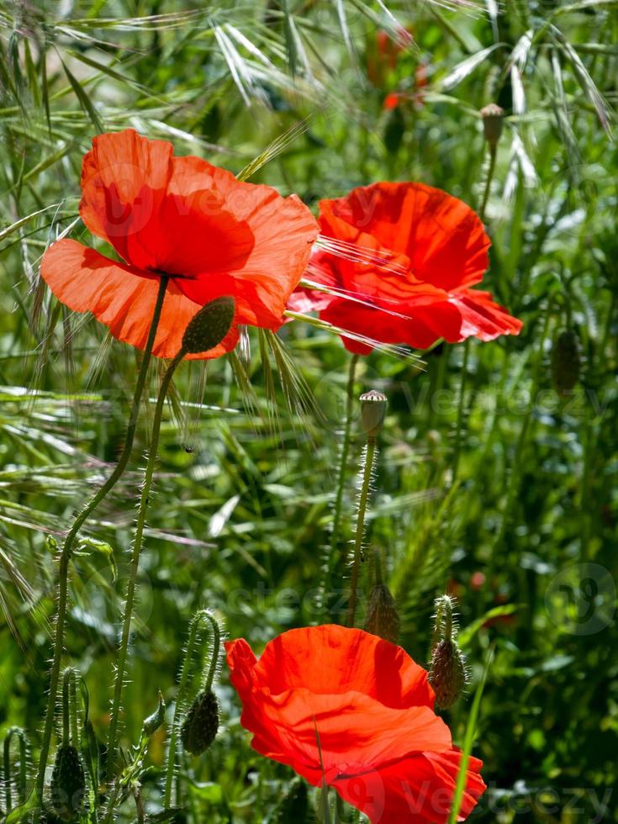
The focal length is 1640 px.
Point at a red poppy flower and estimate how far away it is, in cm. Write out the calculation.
Position in the image: (177, 243)
Edges: (54, 243), (306, 258)
Size in the image = √((306 − 54)² + (258 − 243)²) = 252 px
Actual size ≈ 7.2 cm
Distance from the camera = focal length × actual size / size in the image = 1640 × 7.2 / 252 = 46.9 cm
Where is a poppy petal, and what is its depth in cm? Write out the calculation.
Position in the image: (337, 666)
Edges: (228, 652), (426, 678)
Size in the image = √((426 − 228)² + (678 − 652)²) = 200 px
Actual size ≈ 5.7 cm
Distance from the camera = focal length × actual size / size in the image = 1640 × 5.7 / 200 = 46.7 cm
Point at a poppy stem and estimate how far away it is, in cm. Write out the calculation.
Position in the image: (74, 533)
Edges: (40, 798), (162, 281)
Size in the image = √((162 − 40)² + (798 − 281)²) = 531 px
Actual size ≈ 14.7 cm
Distance from the camera = focal length × actual size / size in the image = 1640 × 14.7 / 531 = 45.4 cm
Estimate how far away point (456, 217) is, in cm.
60.2
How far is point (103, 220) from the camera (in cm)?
45.9
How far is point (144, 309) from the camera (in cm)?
49.8
